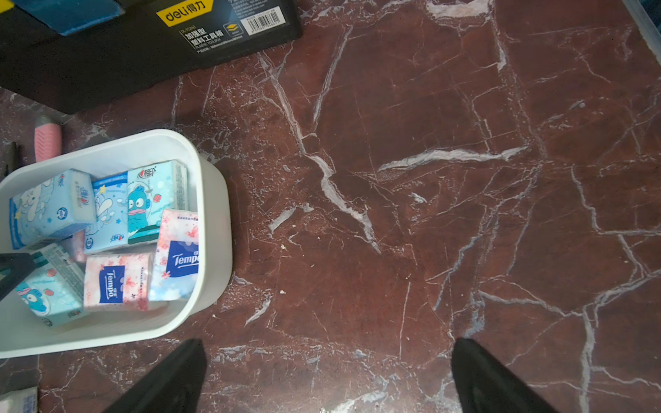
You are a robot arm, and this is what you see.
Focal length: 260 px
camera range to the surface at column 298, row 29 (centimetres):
29
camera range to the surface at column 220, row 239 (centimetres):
24
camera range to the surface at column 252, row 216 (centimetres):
27
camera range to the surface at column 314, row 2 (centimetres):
31
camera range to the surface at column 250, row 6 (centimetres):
25
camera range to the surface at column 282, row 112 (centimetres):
29
